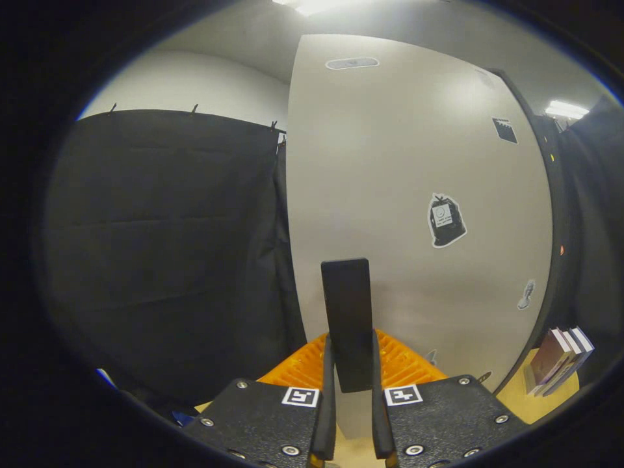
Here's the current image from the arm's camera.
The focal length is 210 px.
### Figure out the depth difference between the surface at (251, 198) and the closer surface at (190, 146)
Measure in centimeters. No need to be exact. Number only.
31

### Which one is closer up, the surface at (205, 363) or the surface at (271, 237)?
surface at (205, 363)

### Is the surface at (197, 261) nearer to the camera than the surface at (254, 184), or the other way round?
surface at (197, 261)

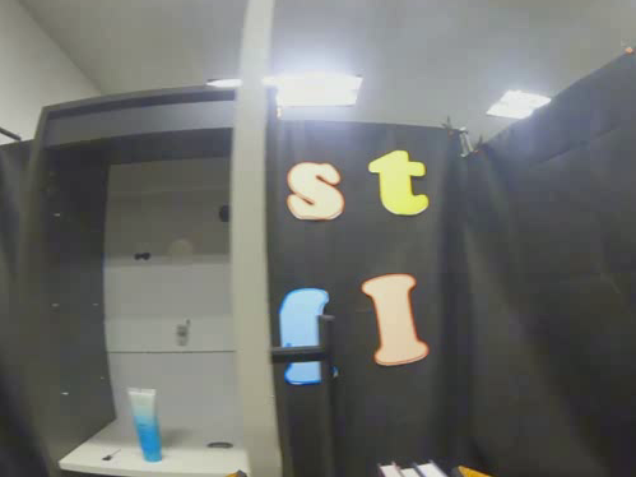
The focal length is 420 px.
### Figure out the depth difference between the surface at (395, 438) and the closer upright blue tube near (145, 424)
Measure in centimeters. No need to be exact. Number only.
61

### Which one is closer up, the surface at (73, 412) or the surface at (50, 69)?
surface at (73, 412)

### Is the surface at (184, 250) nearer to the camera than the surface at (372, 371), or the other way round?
surface at (184, 250)

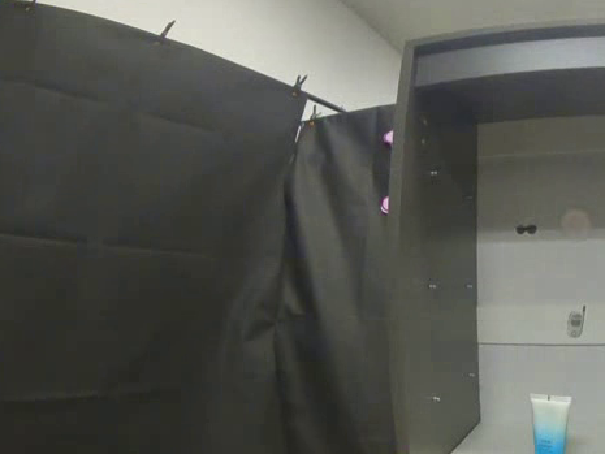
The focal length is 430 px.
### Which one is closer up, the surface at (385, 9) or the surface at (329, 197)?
surface at (329, 197)

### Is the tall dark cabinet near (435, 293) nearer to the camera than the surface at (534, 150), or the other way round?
tall dark cabinet near (435, 293)

